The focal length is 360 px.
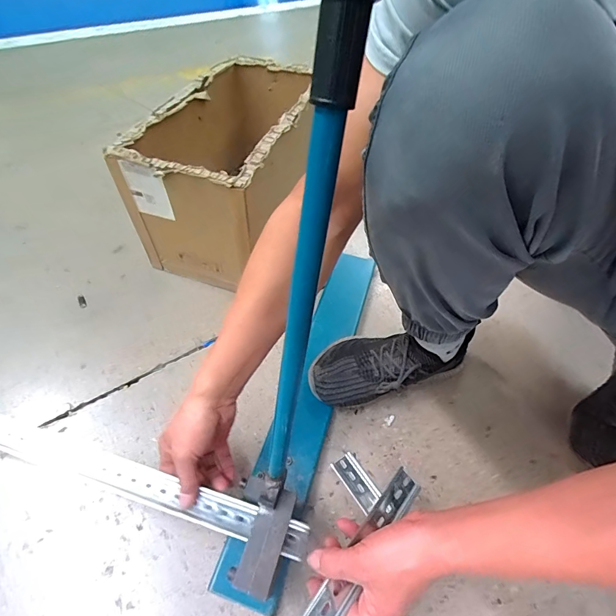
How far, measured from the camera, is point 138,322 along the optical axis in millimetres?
668

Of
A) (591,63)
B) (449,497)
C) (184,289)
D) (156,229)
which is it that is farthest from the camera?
(184,289)

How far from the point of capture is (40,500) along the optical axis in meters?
0.489

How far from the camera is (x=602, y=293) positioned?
0.377 metres

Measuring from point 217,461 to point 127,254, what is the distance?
51.3 centimetres

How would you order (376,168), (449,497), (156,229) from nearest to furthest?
(376,168), (449,497), (156,229)

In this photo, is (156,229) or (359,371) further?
(156,229)

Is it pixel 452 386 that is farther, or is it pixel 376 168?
pixel 452 386

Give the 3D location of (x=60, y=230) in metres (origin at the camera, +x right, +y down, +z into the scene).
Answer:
(-0.557, -0.174, 0.813)

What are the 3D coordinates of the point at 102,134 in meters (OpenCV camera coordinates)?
(-0.567, -0.481, 0.997)

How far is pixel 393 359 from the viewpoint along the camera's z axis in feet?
1.795

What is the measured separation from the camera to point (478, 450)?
0.556 meters

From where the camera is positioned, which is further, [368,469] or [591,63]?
[368,469]

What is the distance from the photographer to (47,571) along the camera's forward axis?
444mm

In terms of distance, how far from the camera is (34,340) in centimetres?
63.2

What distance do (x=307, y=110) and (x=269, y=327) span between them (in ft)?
1.550

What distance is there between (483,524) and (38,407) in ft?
2.047

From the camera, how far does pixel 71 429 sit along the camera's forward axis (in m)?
0.547

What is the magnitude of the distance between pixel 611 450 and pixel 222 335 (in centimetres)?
57.9

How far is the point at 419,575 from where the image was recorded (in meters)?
0.312

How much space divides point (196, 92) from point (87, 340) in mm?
518

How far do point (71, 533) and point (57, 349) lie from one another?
297 mm

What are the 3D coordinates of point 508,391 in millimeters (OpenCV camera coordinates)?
(346, 144, 622)
